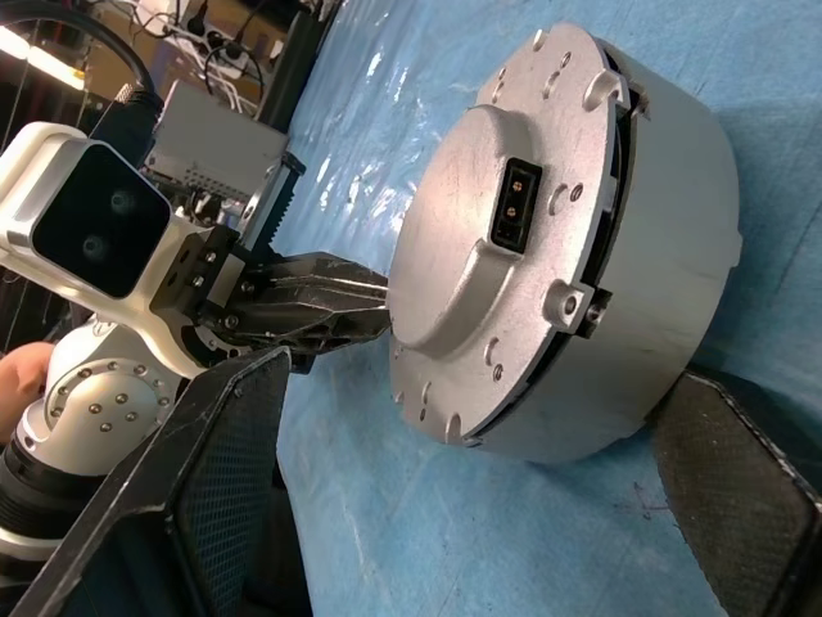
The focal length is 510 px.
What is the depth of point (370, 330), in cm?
13.9
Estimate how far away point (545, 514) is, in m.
0.12
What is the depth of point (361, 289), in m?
0.14
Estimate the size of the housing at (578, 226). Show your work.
Physical size ≈ 7.3 cm
Edges: (457, 444), (662, 78)
Apparent size = √((662 − 457)² + (444 − 78)²) = 420 px
